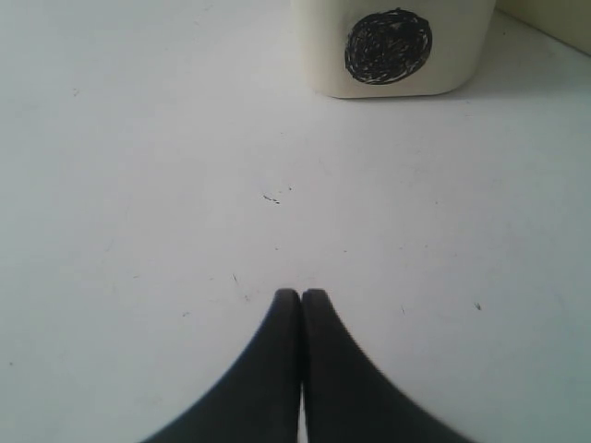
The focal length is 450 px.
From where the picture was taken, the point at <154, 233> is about 12.3 inches away.
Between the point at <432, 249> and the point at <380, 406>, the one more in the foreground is the point at <380, 406>.
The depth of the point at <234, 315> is 10.5 inches.
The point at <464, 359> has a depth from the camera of 9.5 inches.
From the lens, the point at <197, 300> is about 10.9 inches away.
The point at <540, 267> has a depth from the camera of 10.7 inches.
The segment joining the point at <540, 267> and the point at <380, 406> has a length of 9.5 inches.
